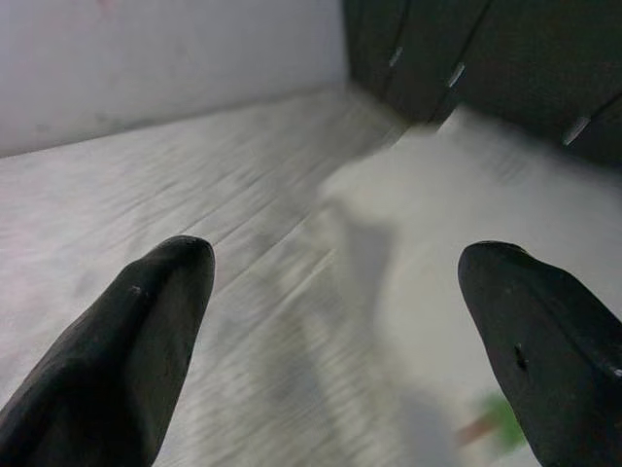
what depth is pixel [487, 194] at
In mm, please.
Around 399 mm.
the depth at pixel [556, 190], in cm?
Around 38.3 cm.
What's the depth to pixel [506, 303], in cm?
Around 8.2 cm.
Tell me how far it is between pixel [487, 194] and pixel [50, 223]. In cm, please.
Around 88.3 cm.
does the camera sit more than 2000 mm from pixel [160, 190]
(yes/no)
No.
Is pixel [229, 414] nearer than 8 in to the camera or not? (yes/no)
No.
